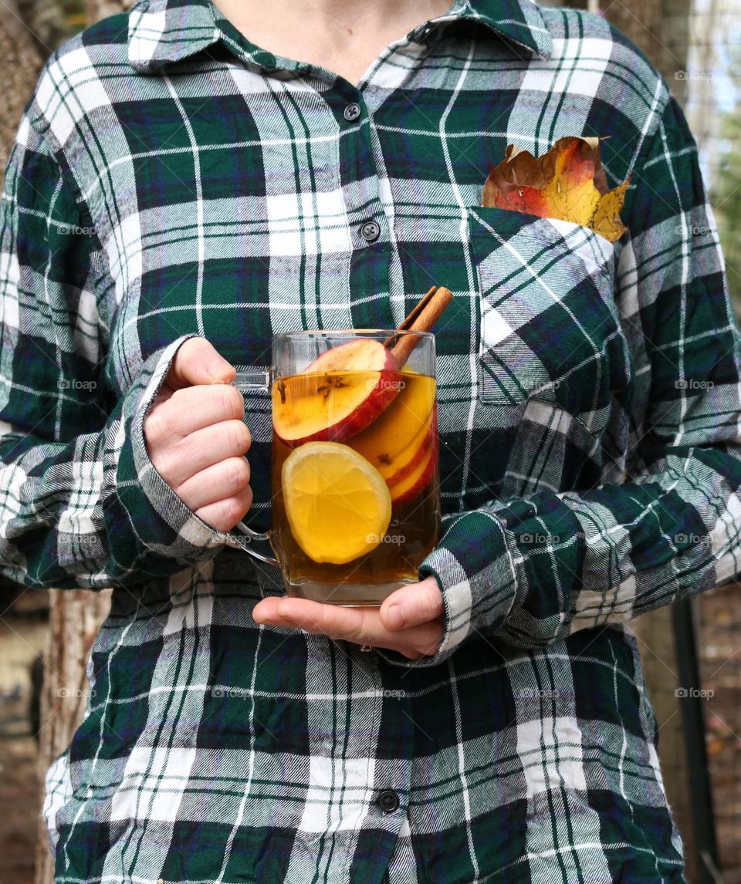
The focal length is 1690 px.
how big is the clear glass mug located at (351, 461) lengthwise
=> 12.4 cm
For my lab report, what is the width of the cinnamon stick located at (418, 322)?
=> 1.2 cm
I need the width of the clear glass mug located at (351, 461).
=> 7.3 cm
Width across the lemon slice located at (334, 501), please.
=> 5.6 cm
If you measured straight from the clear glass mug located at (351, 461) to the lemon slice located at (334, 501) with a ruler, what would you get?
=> 2.0 cm
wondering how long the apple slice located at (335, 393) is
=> 6.2 cm
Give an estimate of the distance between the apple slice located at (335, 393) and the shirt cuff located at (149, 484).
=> 11.4 cm
